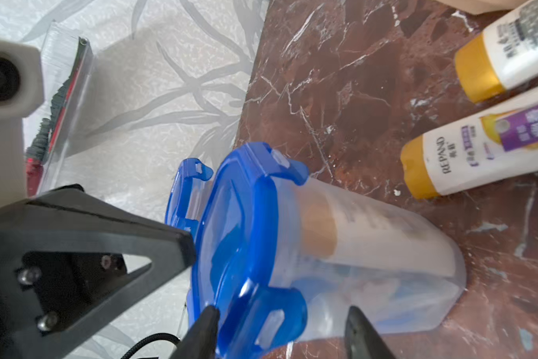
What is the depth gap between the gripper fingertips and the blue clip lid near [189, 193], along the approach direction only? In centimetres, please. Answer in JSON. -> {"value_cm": 15.0}
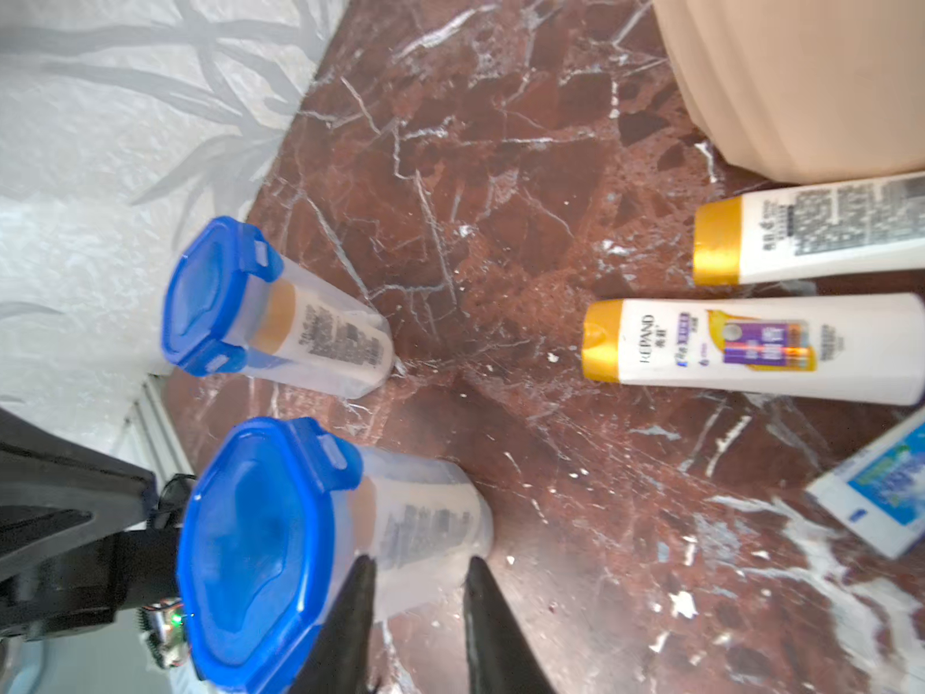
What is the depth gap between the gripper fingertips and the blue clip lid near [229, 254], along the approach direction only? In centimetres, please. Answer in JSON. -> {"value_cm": 14.8}
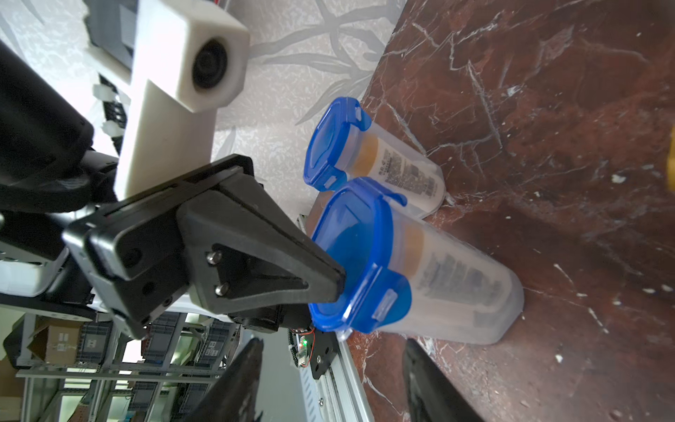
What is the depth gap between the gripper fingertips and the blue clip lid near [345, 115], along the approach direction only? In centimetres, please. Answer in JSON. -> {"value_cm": 15.8}
